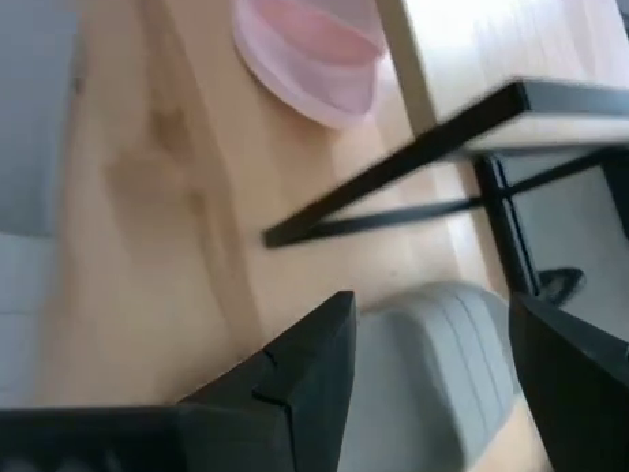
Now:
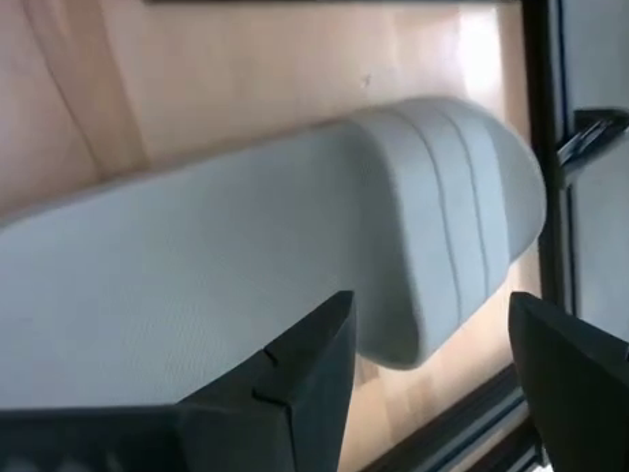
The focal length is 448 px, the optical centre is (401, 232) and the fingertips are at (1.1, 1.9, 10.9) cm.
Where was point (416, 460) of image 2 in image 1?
out of view
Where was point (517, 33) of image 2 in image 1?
[487, 228]
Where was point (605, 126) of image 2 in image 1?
[563, 281]
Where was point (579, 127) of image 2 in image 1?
[543, 285]
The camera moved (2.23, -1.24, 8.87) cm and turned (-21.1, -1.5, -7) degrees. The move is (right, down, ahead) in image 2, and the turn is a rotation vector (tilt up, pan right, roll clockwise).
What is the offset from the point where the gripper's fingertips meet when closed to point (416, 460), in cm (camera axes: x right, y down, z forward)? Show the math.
Same point in image 1: out of view, so can't triangulate
Depth by eye ~ 24.4 cm
Right of the camera = (x - centre x) * depth / focal length = (416 - 401) * 24.4 / 448 = 0.8 cm
Down from the camera = (y - centre y) * depth / focal length = (460 - 232) * 24.4 / 448 = 12.4 cm
Offset = (right, down, depth) - fingertips = (0.8, 12.4, 24.4) - (1.1, 1.9, 10.9) = (-0.3, 10.5, 13.5) cm
If I closed now, would that point be between the fingertips? no
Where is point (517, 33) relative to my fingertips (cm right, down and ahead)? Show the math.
Same point in image 1: (487, 228)
Lens distortion: small
With the camera's turn undone = (487, 228) rotated by (21.1, 1.5, 7) degrees = (516, 67)
Disparity in y = 67 - 33 = 34 px
Pixels from centre = 67 - 232 = -165 px
Depth = (focal length * move down - pixels from centre * move ahead) / disparity = (448 * (-1.24) - (-165) * 8.87) / 34 = (-555.52 - (-1463.55)) / 34 = 908.03 / 34 = 26.7 cm
Right of the camera = (x - centre x) * depth / focal length = (517 - 401) * 26.7 / 448 = 6.9 cm
Down from the camera = (y - centre y) * depth / focal length = (33 - 232) * 26.7 / 448 = -11.9 cm
Offset = (right, down, depth) - fingertips = (6.9, -11.9, 26.7) - (1.1, 1.9, 10.9) = (5.8, -13.8, 15.8) cm
If I closed now, would that point be between the fingertips? no
